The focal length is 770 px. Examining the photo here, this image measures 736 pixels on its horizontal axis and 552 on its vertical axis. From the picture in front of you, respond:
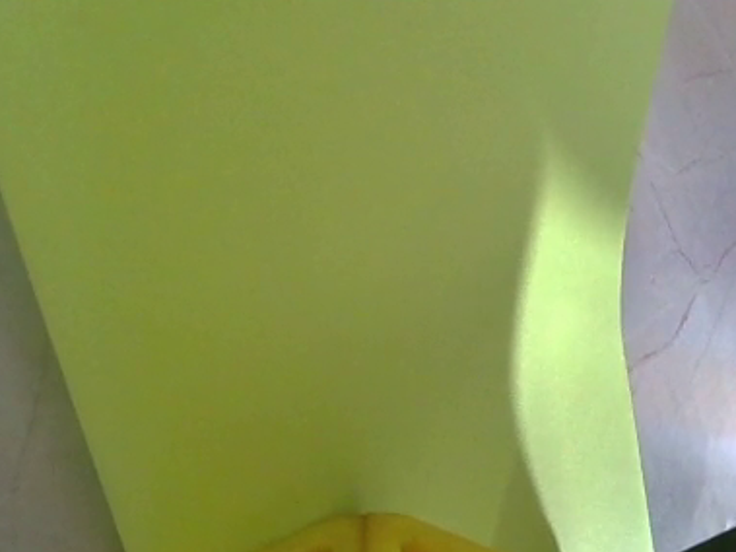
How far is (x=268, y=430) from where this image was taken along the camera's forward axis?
8.1 centimetres

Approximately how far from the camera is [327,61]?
0.258ft

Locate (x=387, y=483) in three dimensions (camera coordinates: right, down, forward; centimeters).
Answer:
(0.2, 2.6, 9.5)

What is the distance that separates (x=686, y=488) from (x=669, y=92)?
88mm

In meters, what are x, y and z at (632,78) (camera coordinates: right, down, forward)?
(0.043, -0.032, 0.125)

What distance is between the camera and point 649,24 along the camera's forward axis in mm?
126

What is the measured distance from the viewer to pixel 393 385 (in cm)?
9.3

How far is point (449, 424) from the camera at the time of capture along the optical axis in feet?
0.334

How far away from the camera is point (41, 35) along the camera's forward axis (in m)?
0.060

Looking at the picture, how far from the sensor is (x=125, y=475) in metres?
0.072

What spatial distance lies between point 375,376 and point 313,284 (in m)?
0.015

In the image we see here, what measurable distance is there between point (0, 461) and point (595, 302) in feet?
0.296

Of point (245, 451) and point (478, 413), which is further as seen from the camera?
point (478, 413)

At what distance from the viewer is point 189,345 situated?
73 mm

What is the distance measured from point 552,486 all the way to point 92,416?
80 mm

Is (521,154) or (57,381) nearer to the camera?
(57,381)

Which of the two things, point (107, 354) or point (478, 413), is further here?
point (478, 413)

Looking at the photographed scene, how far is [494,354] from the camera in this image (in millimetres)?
106

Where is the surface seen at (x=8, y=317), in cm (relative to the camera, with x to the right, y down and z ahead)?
(-3.0, 0.4, 6.4)

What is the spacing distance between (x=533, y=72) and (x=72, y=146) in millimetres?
64

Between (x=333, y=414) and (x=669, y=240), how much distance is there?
92 millimetres
